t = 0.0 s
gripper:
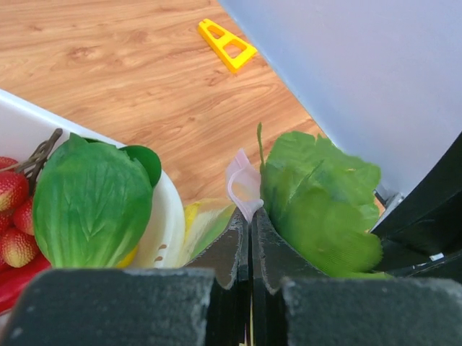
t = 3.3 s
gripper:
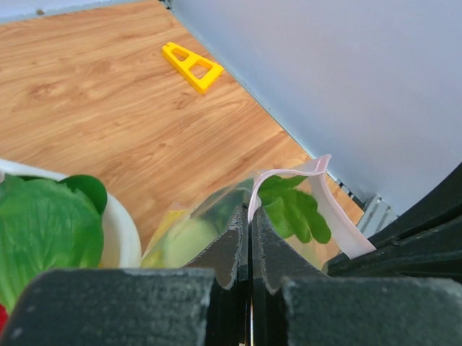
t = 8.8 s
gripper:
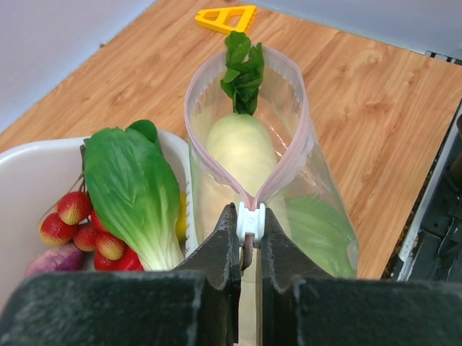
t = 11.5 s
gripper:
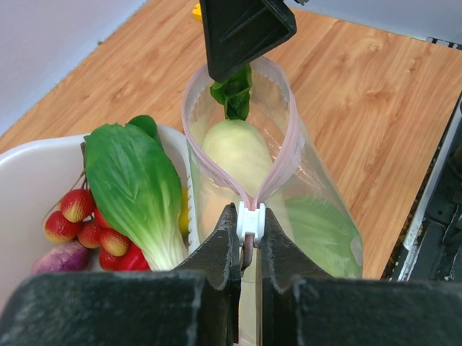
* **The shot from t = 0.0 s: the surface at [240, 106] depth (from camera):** 0.62 metres
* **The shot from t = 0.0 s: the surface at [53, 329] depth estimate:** 0.03 metres
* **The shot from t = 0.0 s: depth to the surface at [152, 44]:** 0.60 metres
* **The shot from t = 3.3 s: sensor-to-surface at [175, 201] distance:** 0.52 metres
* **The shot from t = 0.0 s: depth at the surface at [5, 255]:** 0.32 metres
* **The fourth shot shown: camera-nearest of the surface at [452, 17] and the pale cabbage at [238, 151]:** The pale cabbage at [238, 151]
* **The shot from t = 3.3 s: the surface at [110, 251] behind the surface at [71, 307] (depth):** 0.29 metres
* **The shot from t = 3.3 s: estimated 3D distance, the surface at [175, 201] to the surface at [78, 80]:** 0.28 metres
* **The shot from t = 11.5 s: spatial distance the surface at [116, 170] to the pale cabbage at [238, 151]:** 0.16 metres
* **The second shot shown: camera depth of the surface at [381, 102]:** 0.62 metres
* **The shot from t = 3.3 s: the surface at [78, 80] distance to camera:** 0.57 metres
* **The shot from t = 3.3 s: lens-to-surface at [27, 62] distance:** 0.55 metres
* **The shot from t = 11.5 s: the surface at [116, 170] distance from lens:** 0.34 metres
